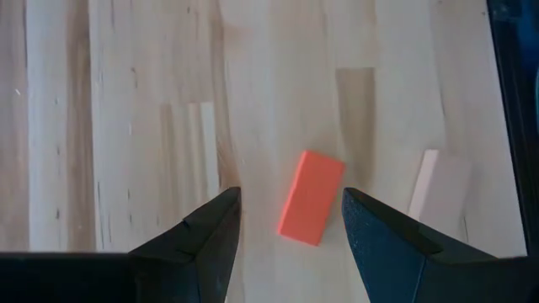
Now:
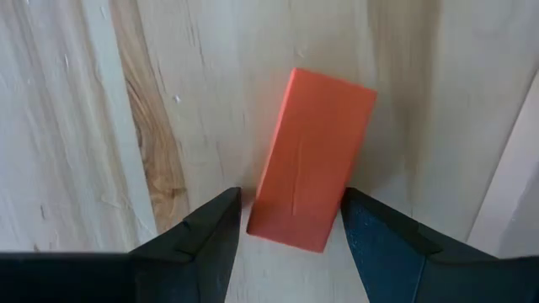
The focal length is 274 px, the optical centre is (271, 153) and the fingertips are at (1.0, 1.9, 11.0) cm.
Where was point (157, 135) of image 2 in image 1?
[230, 180]
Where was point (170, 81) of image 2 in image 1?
[240, 151]
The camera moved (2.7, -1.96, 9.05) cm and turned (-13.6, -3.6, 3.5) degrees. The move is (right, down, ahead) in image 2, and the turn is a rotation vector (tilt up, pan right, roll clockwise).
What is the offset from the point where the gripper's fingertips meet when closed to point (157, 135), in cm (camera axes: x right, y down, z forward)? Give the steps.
Same point in image 1: (230, 180)
Lens distortion: small
With the camera's turn undone = (230, 180) rotated by (13.6, 3.6, -3.5) degrees = (247, 117)
Disparity in x = 247 - 157 = 90 px
Pixels from centre = 247 - 271 = -24 px
Depth = (focal length * move right - pixels from centre * move ahead) / disparity = (274 * 2.7 - (-24) * 9.05) / 90 = (739.8 - (-217.2)) / 90 = 957 / 90 = 10.6 cm
Right of the camera = (x - centre x) * depth / focal length = (157 - 271) * 10.6 / 274 = -4.4 cm
Down from the camera = (y - centre y) * depth / focal length = (135 - 153) * 10.6 / 274 = -0.7 cm
Offset = (right, down, depth) - fingertips = (-4.4, -0.7, 10.6) - (1.0, 1.9, 11.0) = (-5.4, -2.6, -0.4) cm
Is that point where the fingertips would close? no
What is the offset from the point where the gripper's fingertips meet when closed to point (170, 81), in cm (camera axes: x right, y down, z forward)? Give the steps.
Same point in image 1: (240, 151)
Lens distortion: small
With the camera's turn undone = (240, 151) rotated by (13.6, 3.6, -3.5) degrees = (255, 86)
Disparity in x = 255 - 170 = 85 px
Pixels from centre = 255 - 271 = -16 px
Depth = (focal length * move right - pixels from centre * move ahead) / disparity = (274 * 2.7 - (-16) * 9.05) / 85 = (739.8 - (-144.8)) / 85 = 884.6 / 85 = 10.4 cm
Right of the camera = (x - centre x) * depth / focal length = (170 - 271) * 10.4 / 274 = -3.8 cm
Down from the camera = (y - centre y) * depth / focal length = (81 - 153) * 10.4 / 274 = -2.7 cm
Offset = (right, down, depth) - fingertips = (-3.8, -2.7, 10.4) - (1.0, 1.9, 11.0) = (-4.8, -4.6, -0.6) cm
Is that point where the fingertips would close? no
